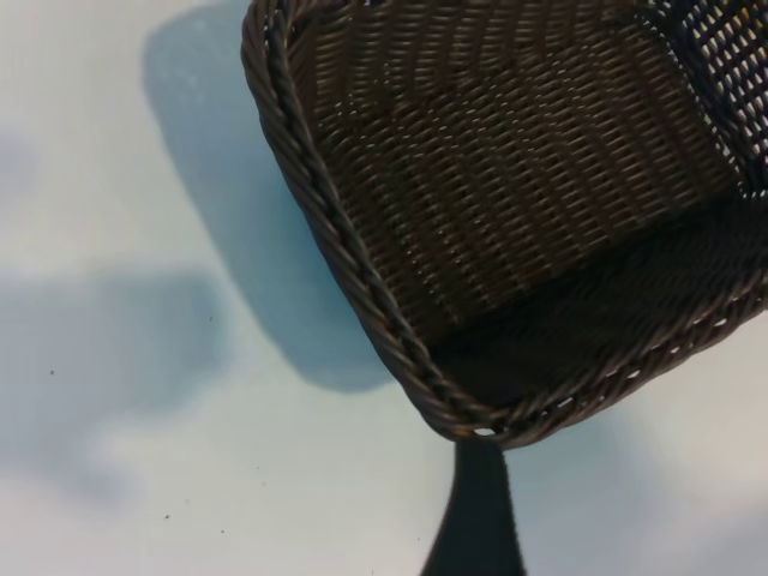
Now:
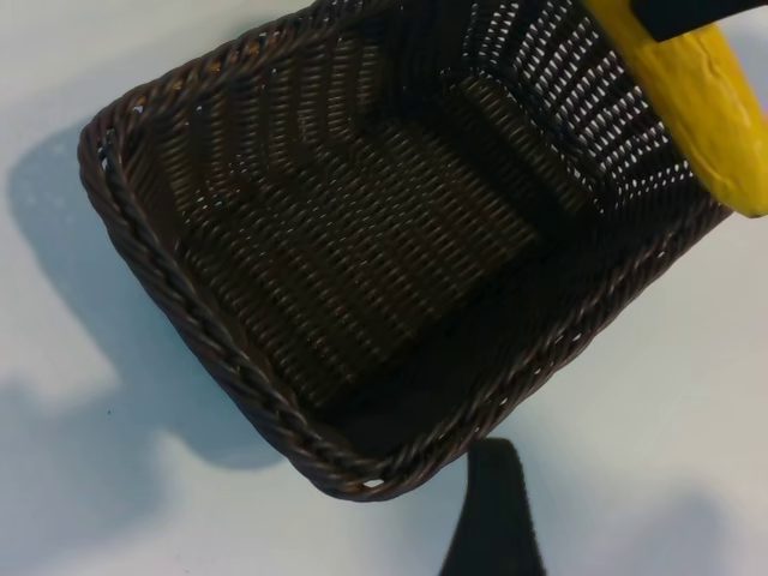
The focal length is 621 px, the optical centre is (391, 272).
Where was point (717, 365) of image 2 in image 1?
out of view
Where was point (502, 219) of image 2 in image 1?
[638, 184]
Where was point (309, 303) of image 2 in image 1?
[427, 234]
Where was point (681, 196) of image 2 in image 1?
out of view
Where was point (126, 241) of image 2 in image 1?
[279, 137]
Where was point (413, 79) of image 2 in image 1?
[575, 15]
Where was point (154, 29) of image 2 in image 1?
out of view
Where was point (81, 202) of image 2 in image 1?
[211, 85]
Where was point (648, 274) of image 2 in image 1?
out of view
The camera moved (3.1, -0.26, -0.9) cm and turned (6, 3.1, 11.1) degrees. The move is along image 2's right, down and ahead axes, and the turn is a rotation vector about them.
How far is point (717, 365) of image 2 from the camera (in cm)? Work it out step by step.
Same point in image 1: out of view, so can't triangulate
Estimated depth ≈ 27.8 cm
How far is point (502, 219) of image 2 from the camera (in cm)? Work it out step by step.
Same point in image 1: (638, 184)
Lens distortion: small
Without the rotation = (638, 184) rotated by (-6, -3.1, -11.1) degrees = (583, 209)
Shift in x = 583 - 502 = 81 px
Pixels from centre = 583 - 391 = 192 px
Depth = (focal length * move right - pixels from centre * move ahead) / shift = (621 * 3.1 - 192 * (-0.9)) / 81 = (1925.1 - (-172.8)) / 81 = 2097.9 / 81 = 25.9 cm
